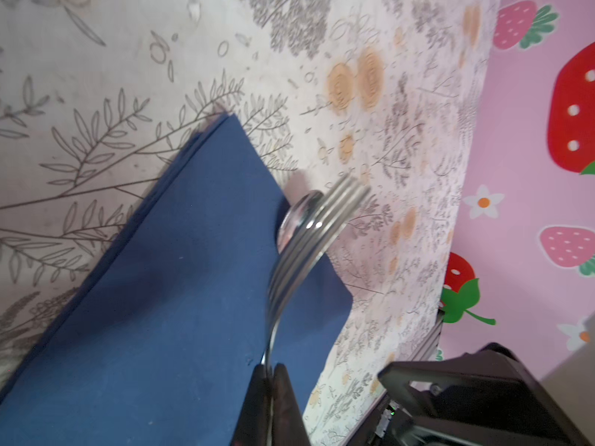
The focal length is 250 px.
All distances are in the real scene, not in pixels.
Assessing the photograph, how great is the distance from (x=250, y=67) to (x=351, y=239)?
6.06 inches

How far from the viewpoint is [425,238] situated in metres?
0.39

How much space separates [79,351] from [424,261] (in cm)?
43.1

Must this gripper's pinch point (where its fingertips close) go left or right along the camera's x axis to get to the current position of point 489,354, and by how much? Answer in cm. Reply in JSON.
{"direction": "right", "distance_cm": 13.1}

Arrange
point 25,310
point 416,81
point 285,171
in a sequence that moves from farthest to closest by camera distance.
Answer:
point 416,81 → point 285,171 → point 25,310

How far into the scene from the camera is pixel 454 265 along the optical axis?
0.58 m

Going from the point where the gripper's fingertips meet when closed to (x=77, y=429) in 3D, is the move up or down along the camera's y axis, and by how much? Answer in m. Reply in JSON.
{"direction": "down", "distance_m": 0.022}

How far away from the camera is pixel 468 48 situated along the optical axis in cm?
36.9

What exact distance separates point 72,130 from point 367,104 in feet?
0.64

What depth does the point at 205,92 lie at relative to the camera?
4.31 inches

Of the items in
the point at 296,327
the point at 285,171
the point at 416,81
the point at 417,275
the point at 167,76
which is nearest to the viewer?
the point at 167,76

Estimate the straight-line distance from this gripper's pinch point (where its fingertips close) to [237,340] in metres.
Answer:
0.06

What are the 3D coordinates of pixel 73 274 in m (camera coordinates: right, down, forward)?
(-0.082, 0.018, 0.082)

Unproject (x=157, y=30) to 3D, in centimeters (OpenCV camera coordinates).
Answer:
(-5.3, -6.8, 9.2)

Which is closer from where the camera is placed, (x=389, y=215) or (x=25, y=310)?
(x=25, y=310)

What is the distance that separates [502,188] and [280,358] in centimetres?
54.2

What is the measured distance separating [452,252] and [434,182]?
277 mm

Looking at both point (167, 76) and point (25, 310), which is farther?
point (167, 76)

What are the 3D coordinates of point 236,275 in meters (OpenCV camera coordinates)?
(-0.035, 0.028, 0.135)

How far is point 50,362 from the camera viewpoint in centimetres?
7.8

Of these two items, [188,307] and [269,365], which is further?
[188,307]

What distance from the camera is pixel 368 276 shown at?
271 mm

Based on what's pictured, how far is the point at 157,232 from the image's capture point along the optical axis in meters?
0.10

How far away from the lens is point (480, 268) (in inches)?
21.83

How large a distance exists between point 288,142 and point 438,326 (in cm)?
60.1

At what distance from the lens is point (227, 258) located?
12.9cm

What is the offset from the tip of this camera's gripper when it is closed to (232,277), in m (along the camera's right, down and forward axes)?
(-0.025, -0.027, 0.042)
